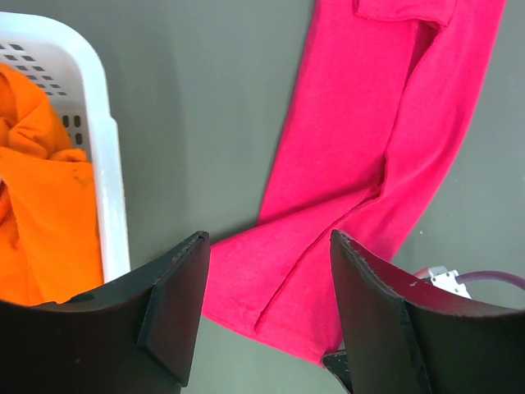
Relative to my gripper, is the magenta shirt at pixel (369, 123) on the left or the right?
Right

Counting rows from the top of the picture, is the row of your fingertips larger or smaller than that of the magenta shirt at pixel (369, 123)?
Larger

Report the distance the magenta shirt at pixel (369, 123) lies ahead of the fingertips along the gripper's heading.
21.2 cm

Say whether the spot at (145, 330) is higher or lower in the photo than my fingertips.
Lower

